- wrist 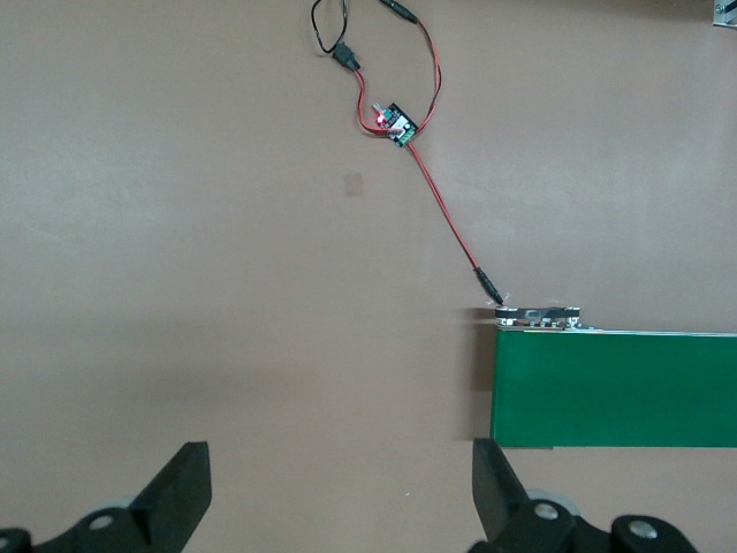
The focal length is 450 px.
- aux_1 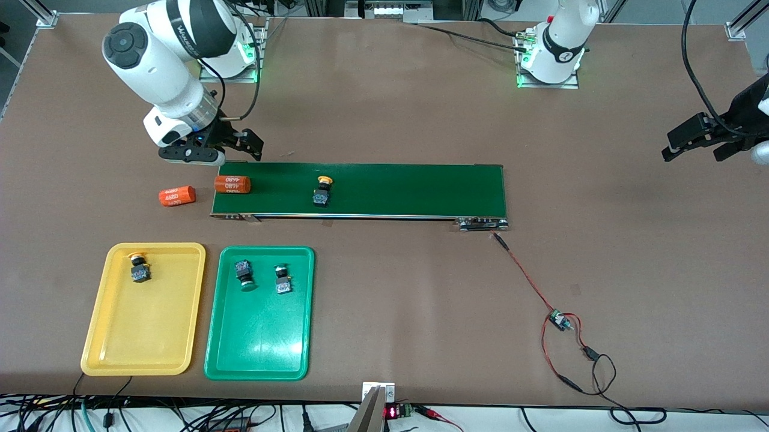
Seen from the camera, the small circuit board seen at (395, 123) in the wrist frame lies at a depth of 585 mm.
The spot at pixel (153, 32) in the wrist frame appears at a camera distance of 564 mm.
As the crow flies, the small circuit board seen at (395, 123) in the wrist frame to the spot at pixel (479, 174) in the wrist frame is 132 mm.
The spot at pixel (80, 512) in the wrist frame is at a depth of 604 mm.
